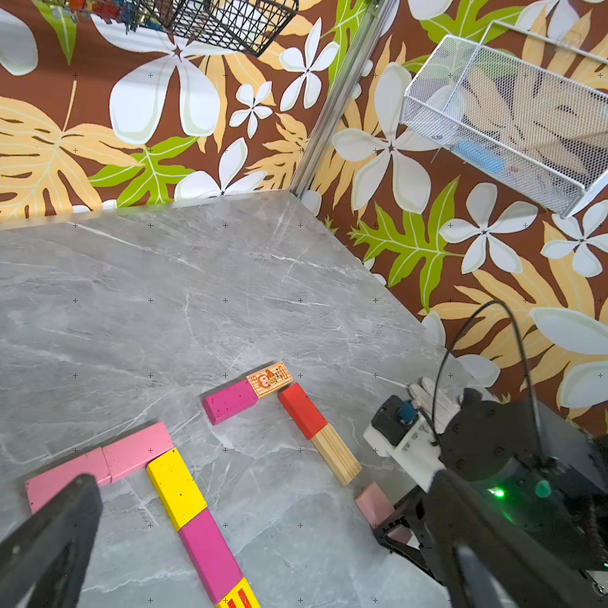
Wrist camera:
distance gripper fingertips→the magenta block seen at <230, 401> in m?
0.305m

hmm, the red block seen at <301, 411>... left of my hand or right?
Right

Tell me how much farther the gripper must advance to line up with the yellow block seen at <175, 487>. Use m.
0.148m

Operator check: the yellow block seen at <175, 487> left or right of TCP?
Left

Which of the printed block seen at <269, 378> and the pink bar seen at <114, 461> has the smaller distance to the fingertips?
The pink bar

